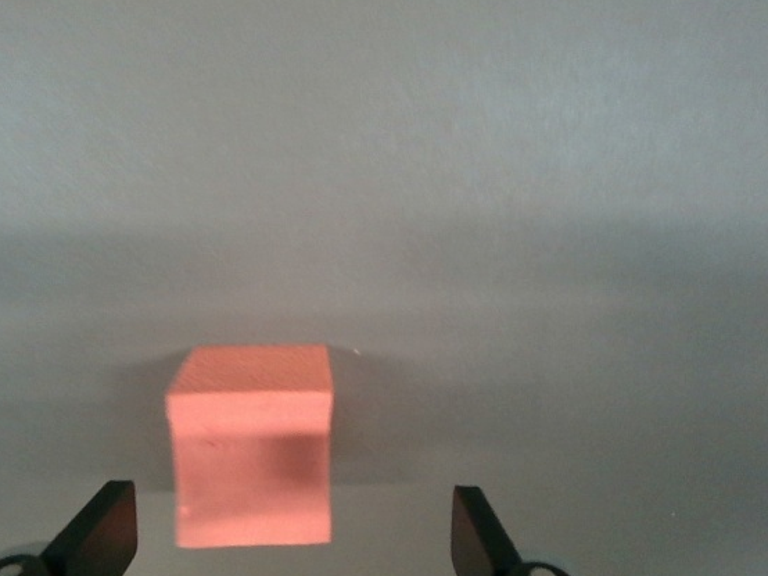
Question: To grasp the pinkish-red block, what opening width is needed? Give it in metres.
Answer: 0.054 metres

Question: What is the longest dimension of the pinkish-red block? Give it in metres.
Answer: 0.080 metres

